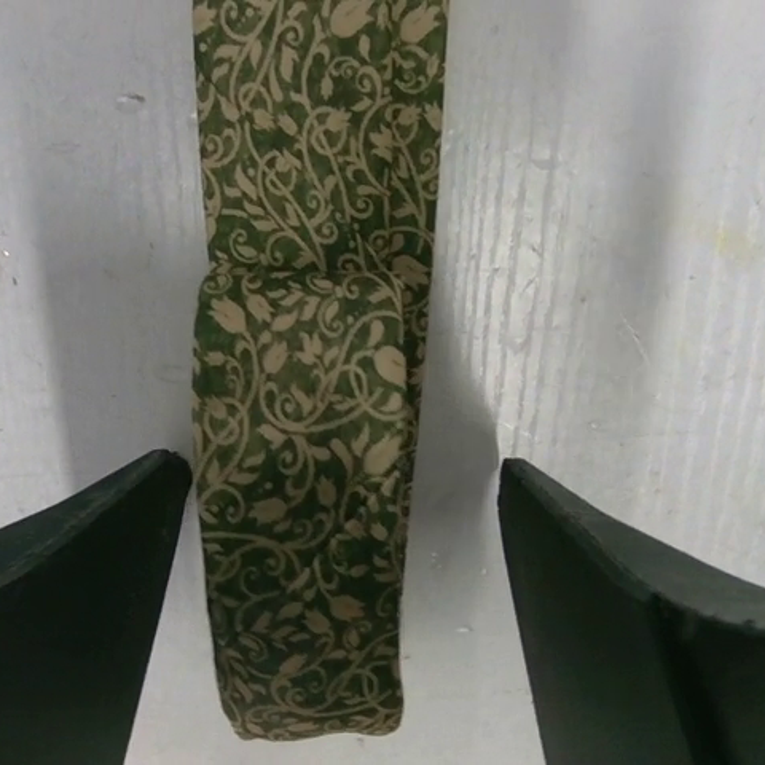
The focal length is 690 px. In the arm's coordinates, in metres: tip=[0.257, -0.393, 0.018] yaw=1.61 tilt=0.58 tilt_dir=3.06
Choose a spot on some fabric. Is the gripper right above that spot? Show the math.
Fabric: pixel (321, 72)
Going straight down, the gripper lands at: (337, 469)
Gap right in the picture: about -0.002 m
Gap up in the picture: about 0.077 m
Picture right, in the arm's axes = (cos(yaw), sin(yaw)) = (cos(1.61), sin(1.61)) = (-0.039, 0.999)
Picture up, in the arm's axes = (-sin(yaw), cos(yaw)) = (-0.999, -0.039)
Move = gap right * picture right + gap up * picture up = -0.002 * (-0.039, 0.999) + 0.077 * (-0.999, -0.039) = (-0.077, -0.005) m
Target = tip + move = (0.257, -0.393) + (-0.077, -0.005) = (0.180, -0.398) m
Distance to move = sqrt((-0.077)^2 + (-0.005)^2) = 0.077 m
Lined up (within 0.02 m)? 0.077 >= 0.02, so no
